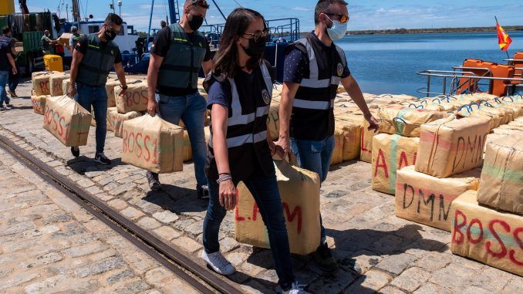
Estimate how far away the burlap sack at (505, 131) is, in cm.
573.8
